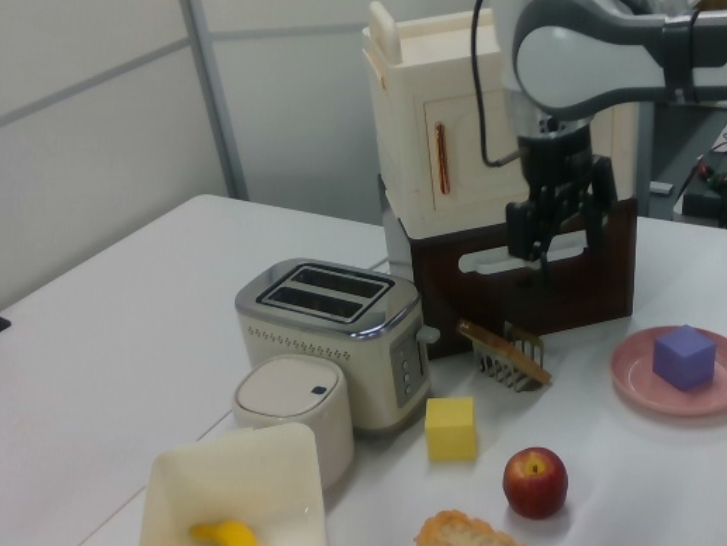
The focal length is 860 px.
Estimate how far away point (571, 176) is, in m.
0.861
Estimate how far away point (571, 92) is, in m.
0.684
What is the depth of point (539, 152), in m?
0.852
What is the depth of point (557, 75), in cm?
67.9
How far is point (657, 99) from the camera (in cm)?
66.2
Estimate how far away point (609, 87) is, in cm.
67.2
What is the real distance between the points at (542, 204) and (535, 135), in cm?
7.2
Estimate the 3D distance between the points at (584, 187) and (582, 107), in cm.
21.0
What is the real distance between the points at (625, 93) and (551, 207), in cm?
23.1
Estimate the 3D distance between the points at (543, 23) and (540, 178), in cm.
21.6
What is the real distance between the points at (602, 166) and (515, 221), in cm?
12.6
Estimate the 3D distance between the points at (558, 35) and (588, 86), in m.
0.045
